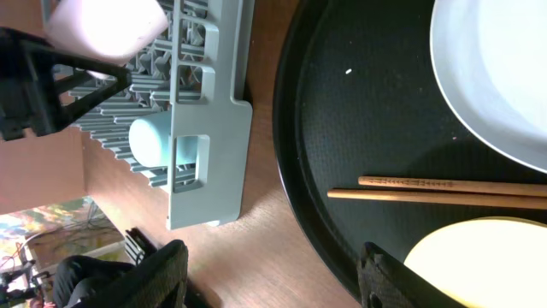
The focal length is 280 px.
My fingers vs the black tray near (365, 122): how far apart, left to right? Maybe 8.2 cm right.
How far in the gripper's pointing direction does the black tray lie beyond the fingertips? 16.2 cm ahead.
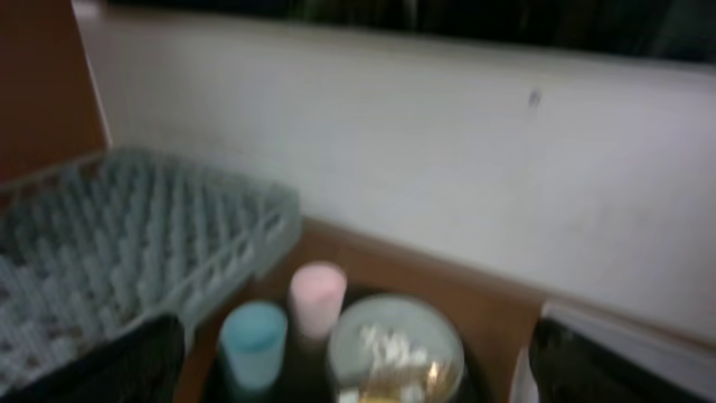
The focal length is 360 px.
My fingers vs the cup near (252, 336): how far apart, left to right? Maybe 13.5 cm left.
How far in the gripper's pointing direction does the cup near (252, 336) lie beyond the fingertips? 28.0 cm ahead.
